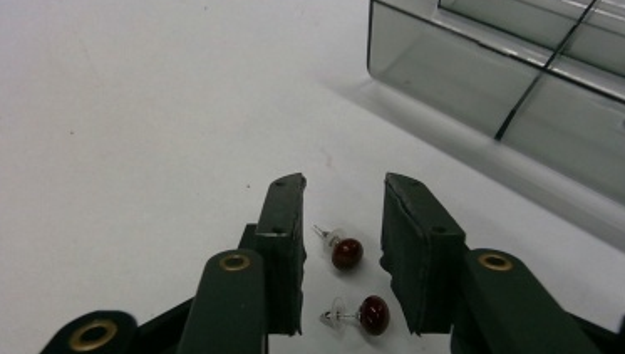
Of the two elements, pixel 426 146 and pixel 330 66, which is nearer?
pixel 426 146

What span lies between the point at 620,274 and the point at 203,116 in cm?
16.9

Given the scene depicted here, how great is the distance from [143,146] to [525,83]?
0.149 meters

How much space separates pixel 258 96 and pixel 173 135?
0.139ft

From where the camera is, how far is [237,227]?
135 mm

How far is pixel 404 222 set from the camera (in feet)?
0.266

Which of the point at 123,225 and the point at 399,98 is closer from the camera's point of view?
the point at 123,225

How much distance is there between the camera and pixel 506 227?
12.9 cm

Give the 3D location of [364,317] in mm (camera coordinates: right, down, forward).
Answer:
(16, 43, 110)

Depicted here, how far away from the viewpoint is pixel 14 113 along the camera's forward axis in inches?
6.92

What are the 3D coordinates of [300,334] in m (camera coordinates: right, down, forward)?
(-0.004, 0.049, 0.113)

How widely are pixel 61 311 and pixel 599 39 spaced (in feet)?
0.819

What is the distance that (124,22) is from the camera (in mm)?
210

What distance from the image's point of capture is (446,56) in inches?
4.94

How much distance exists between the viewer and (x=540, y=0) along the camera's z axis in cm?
19.1

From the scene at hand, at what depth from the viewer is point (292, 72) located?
0.585 ft

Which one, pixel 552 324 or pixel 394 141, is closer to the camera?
pixel 552 324
